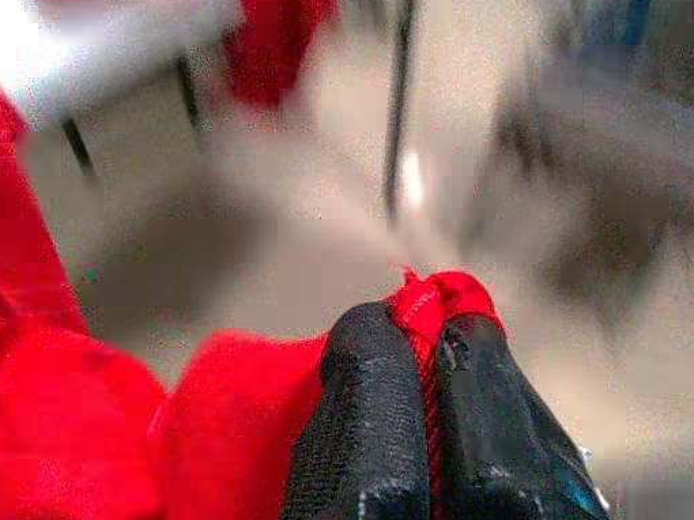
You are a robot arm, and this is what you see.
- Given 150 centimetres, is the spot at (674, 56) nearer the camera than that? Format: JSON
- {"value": true}
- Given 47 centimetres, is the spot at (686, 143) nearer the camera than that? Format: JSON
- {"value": false}
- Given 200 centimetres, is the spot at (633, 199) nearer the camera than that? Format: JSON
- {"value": true}
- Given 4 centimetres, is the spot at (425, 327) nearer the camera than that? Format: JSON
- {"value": false}
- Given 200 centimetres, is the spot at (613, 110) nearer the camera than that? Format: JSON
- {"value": true}
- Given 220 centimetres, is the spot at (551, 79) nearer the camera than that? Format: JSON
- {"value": true}
